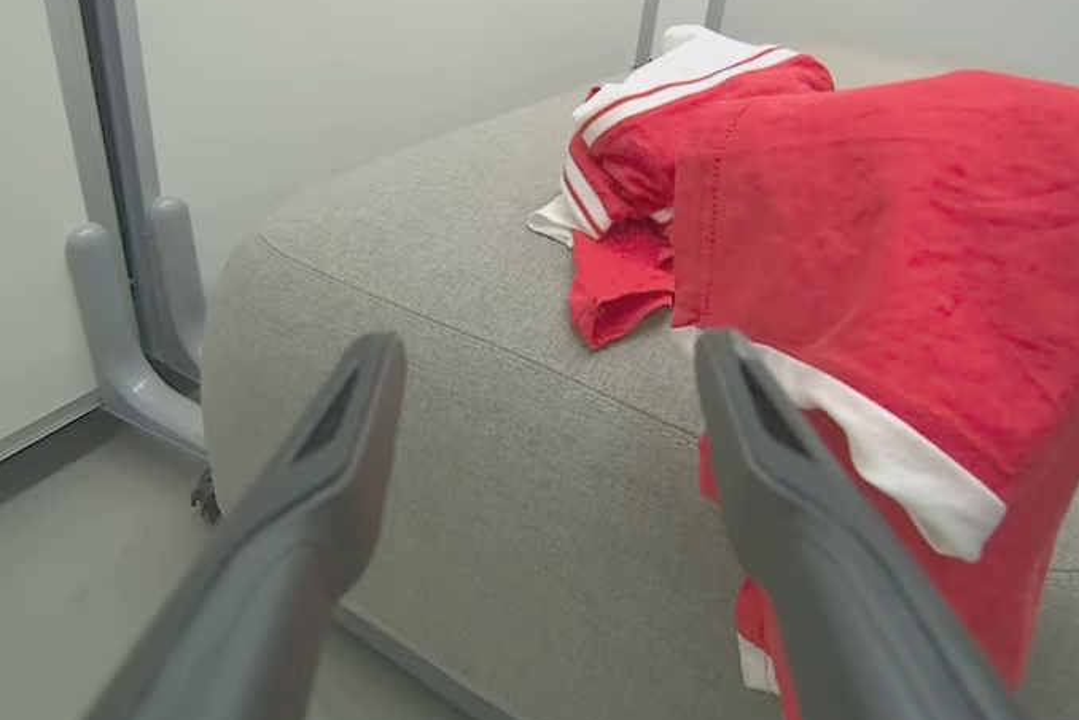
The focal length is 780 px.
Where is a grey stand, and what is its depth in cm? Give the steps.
Pixel: (137, 395)
Opposite edges: (67, 241), (168, 441)
Size in the image = √((168 - 67)² + (441 - 241)²) = 224 px
True size ≈ 20.0 cm
Depth = focal length · true size / size in the image = 780 · 20.0 / 224 = 69.6 cm
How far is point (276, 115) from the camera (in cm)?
81.2
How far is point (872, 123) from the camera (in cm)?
21.0
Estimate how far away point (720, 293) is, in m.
0.243
